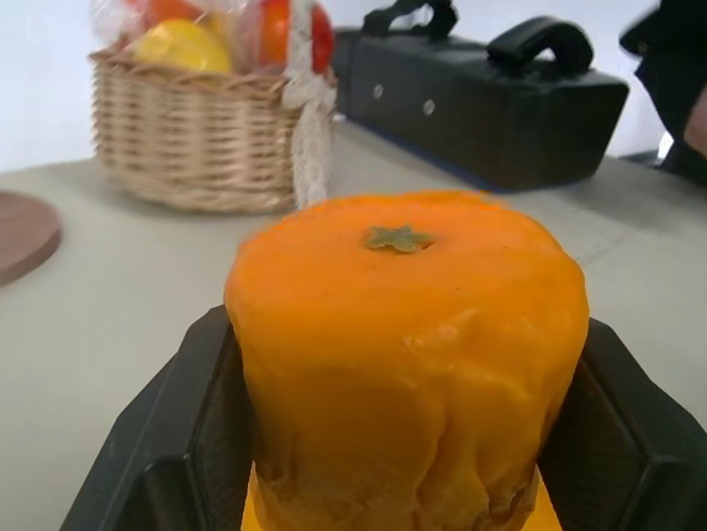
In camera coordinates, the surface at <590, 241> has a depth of 16.6 inches.
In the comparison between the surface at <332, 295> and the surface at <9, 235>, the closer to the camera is the surface at <332, 295>.
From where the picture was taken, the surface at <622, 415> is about 2.5 inches away.
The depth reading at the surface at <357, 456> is 2.6 inches.
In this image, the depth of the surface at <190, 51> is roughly 13.2 inches.
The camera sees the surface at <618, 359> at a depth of 2.9 inches.
